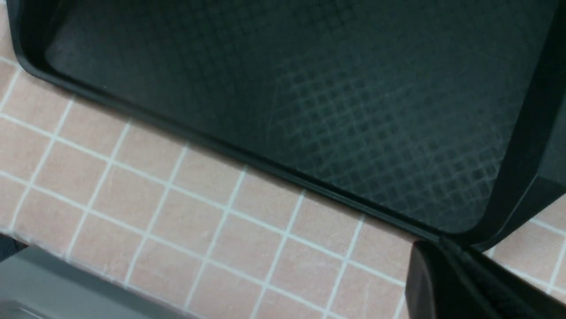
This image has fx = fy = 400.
What's the camera's distance to the surface at [535, 92]? (in centimetres) A rough figure will do. Just the number.
Answer:
31
Estimate the camera's range to the surface at [261, 29]. (in centimetres) A rough figure will do. Just the number.
Answer:
32
Estimate the camera's range to the surface at [346, 272]. (in centimetres) A rough figure will do. Just the number.
Answer:
31
Estimate depth: the surface at [407, 73]. (in centimetres) A rough figure will do. Just the number.
Answer:
32
